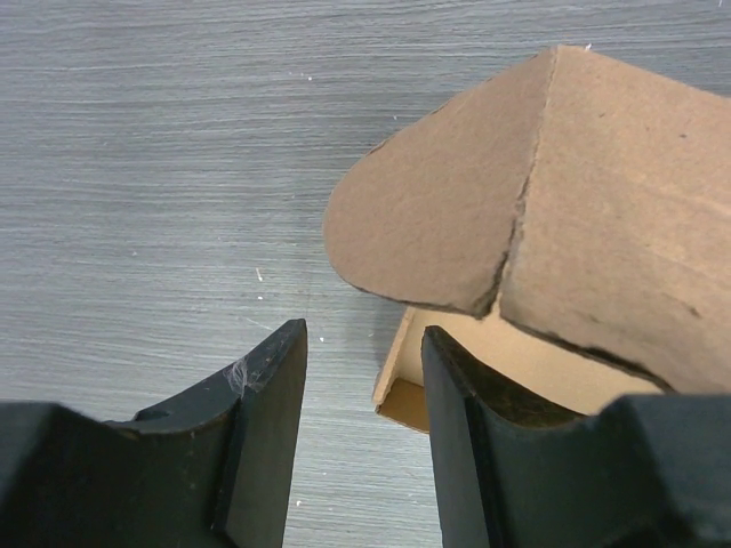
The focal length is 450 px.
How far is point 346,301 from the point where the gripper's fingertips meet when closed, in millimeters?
179

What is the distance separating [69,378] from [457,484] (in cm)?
38.3

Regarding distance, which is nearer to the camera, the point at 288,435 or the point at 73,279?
the point at 288,435

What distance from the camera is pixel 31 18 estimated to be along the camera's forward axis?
331 mm

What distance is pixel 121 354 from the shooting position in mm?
356

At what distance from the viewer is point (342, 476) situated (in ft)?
1.132

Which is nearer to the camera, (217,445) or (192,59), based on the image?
(217,445)

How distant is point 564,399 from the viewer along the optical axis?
0.305 metres

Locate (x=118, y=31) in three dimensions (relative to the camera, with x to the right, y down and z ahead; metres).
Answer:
(-0.181, -0.179, 0.324)

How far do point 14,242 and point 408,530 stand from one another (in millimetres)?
387

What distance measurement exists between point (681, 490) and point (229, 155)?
33.5cm

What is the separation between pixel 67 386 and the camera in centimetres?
36.5

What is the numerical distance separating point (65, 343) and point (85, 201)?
0.383 feet

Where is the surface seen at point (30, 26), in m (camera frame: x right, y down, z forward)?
(-0.251, -0.186, 0.332)

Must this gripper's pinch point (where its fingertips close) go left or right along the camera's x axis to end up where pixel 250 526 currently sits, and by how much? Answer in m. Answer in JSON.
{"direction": "left", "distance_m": 0.019}

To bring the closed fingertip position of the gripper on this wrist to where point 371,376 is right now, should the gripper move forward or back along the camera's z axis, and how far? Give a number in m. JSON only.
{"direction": "forward", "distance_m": 0.183}

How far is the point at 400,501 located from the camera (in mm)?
342

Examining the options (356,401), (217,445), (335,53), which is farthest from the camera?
(356,401)

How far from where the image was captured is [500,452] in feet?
0.199

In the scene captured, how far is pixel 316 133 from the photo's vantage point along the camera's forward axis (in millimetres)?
316

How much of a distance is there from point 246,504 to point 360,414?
10.50 inches

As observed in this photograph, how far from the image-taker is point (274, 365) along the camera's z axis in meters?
0.104

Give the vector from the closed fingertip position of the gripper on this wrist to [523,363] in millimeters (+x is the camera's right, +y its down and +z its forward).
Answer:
(109, 42, 153)

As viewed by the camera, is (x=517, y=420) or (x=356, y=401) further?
(x=356, y=401)

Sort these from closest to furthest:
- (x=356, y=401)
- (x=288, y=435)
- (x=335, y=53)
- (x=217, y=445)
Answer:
(x=217, y=445) → (x=288, y=435) → (x=335, y=53) → (x=356, y=401)

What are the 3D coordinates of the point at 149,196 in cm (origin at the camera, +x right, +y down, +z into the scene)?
(-16.4, -6.0, 33.7)

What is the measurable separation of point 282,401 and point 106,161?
31.2 centimetres
